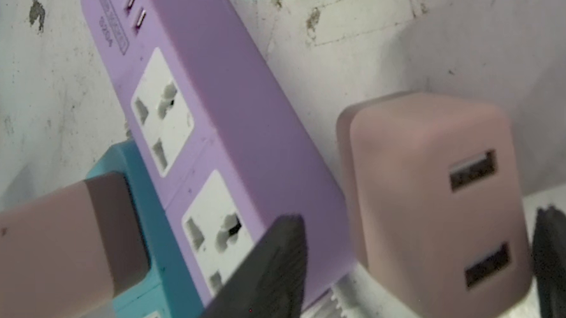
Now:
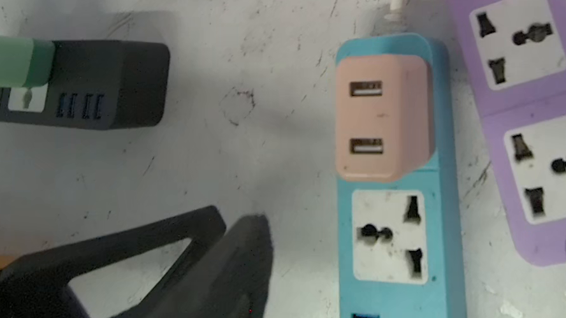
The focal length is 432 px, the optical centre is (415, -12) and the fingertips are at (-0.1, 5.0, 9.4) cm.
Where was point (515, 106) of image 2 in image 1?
[179, 188]
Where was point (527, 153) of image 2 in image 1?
[200, 235]
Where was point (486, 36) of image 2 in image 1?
[145, 122]
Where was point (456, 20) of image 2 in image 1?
[127, 115]
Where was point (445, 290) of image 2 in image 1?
out of view
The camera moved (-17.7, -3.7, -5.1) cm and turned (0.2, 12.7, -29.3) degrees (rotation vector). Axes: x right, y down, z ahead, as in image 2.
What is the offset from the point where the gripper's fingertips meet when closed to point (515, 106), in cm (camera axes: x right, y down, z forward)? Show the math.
In image 1: (179, 188)
Lens distortion: small
Without the rotation = (179, 188) rotated by (-0.2, -12.7, 29.3) degrees = (-51, 33)
Disparity in x = -51 − 515 = -566 px
Pixels from centre = -51 − 415 = -466 px
Depth = (focal length × move right − pixels from centre × move ahead) / disparity = (432 × (-17.7) − (-466) × (-5.1)) / (-566) = (-7646.4 − 2376.6) / (-566) = -10023 / (-566) = 17.7 cm
Right of the camera ≈ 4.1 cm
Down from the camera ≈ 4.5 cm
From the fingertips = (right, down, depth) − fingertips = (4.1, 4.5, 17.7) − (-0.1, 5.0, 9.4) = (4.2, -0.5, 8.3) cm
Is that point where the fingertips would close? no
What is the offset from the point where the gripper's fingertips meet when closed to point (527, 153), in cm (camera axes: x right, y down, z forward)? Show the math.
In image 1: (200, 235)
Lens distortion: small
Without the rotation = (200, 235) rotated by (-0.2, -12.7, 29.3) degrees = (-54, 94)
Disparity in x = -54 − 527 = -581 px
Pixels from centre = -54 − 415 = -469 px
Depth = (focal length × move right − pixels from centre × move ahead) / disparity = (432 × (-17.7) − (-469) × (-5.1)) / (-581) = (-7646.4 − 2391.9) / (-581) = -10038.3 / (-581) = 17.3 cm
Right of the camera ≈ 4.5 cm
Down from the camera ≈ 6.2 cm
From the fingertips = (right, down, depth) − fingertips = (4.5, 6.2, 17.3) − (-0.1, 5.0, 9.4) = (4.6, 1.2, 7.9) cm
Is that point where the fingertips would close? no
